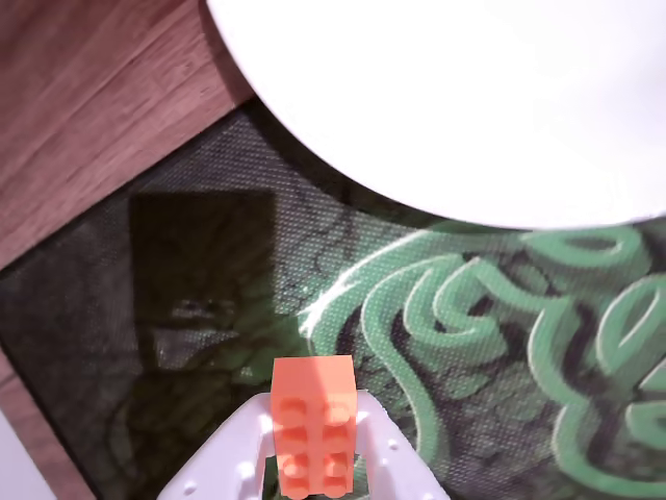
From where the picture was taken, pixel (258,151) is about 13.3 cm away.
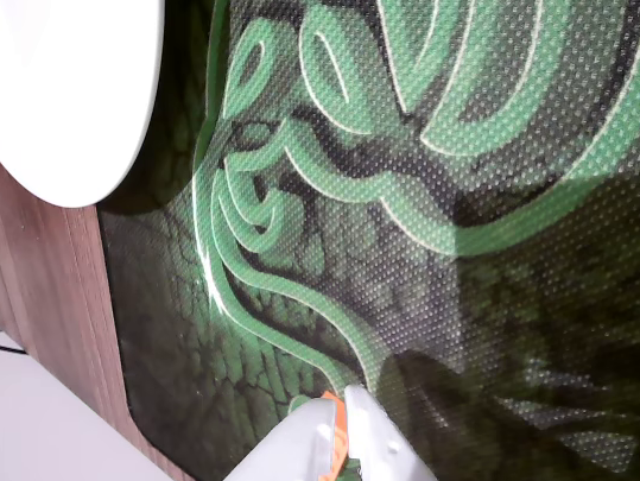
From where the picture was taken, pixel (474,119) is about 9.7 cm away.
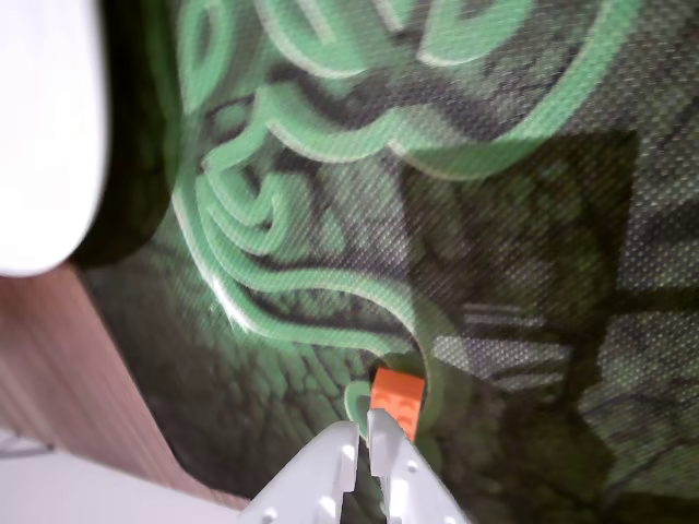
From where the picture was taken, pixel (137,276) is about 16.5 cm away.
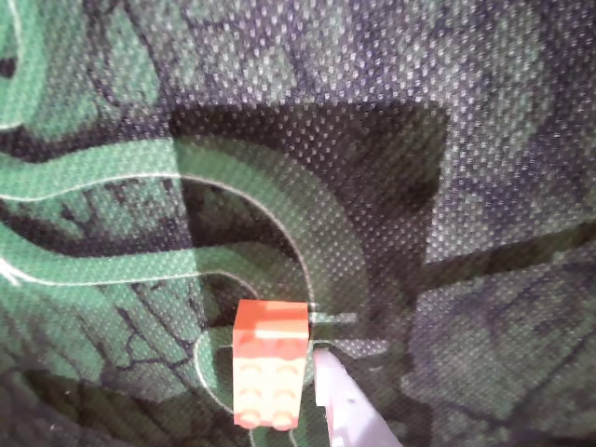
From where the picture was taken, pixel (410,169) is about 7.0 cm away.
